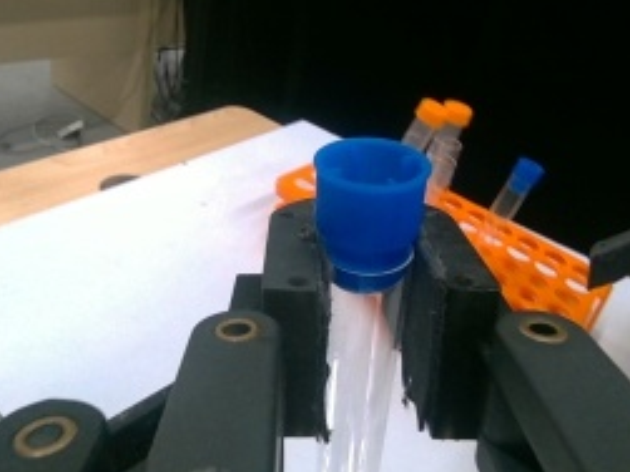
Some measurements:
I want to know how far the tube at column 370, row 315 is from the camera. (in millimetres) No need to be exact. Reply in plain English. Close to 94 mm.
I want to know how far the point at column 166, row 458 is from the camera. (in millimetres) No need to be exact. Reply in plain English. Close to 50 mm.
I want to know how far the point at column 397, row 187 is from the camera. (in millimetres) No need to be exact. Reply in plain English. Close to 83 mm.
I want to know how far the point at column 18, row 48 is from the camera. (in millimetres) No need to be exact. Reply in plain English. Close to 1470 mm.
